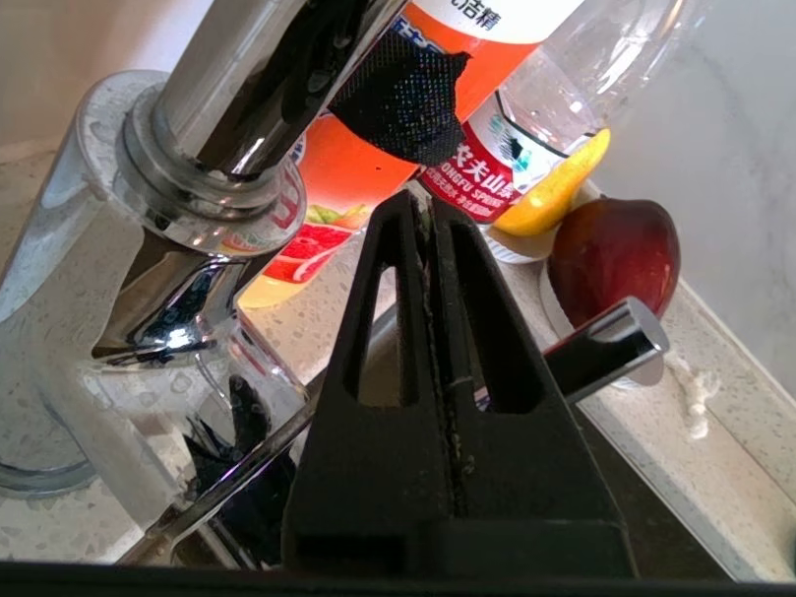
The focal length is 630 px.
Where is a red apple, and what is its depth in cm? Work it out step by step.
Pixel: (615, 248)
Endpoints: (548, 267), (678, 251)
Size in pixels = √((678 - 548)² + (267 - 251)²) = 131 px
True size ≈ 7.3 cm
Distance from the camera = focal length × true size / size in pixels = 630 × 7.3 / 131 = 35.1 cm
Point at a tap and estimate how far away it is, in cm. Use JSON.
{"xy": [116, 371], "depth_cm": 12.1}
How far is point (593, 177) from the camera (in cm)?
43.6
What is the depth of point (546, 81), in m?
0.228
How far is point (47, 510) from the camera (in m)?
0.161
